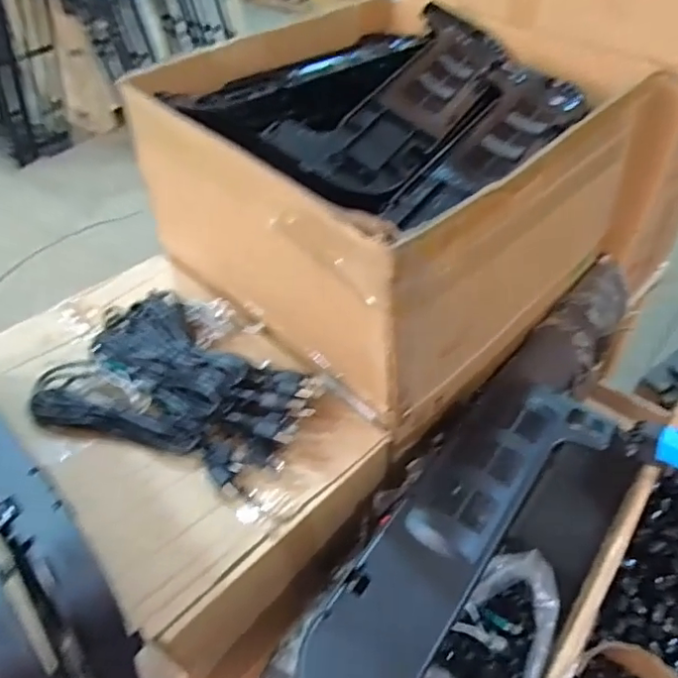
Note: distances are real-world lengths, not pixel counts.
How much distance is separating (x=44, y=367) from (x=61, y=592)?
40.7 cm

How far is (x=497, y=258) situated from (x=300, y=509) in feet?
1.254

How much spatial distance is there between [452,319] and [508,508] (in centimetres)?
22.4

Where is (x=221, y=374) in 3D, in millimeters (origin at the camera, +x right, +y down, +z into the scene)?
(-149, 45, 735)

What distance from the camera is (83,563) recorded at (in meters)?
0.512

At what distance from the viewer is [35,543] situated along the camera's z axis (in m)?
0.502

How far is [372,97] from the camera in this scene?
0.769m

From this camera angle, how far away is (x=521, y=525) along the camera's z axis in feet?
3.130

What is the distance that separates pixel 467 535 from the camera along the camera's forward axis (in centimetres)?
62.9

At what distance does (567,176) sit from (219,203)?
47.6cm

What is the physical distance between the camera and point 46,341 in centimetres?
84.6

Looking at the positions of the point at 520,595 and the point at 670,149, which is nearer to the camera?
the point at 520,595

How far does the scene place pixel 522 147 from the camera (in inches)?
30.08

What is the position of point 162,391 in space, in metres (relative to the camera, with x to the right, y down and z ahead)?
(-0.226, 0.067, 0.740)

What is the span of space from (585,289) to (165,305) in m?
0.686

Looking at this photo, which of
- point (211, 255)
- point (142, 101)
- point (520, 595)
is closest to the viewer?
point (520, 595)

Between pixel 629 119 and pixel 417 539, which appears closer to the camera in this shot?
pixel 417 539

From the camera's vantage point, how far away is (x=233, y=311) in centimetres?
85.5

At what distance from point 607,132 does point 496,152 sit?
165 mm

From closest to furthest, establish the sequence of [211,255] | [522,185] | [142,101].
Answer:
[522,185]
[142,101]
[211,255]

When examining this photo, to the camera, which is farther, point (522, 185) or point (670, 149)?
point (670, 149)

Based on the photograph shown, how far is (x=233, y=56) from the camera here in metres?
0.855

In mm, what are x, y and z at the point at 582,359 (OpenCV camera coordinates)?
(380, 32, 875)
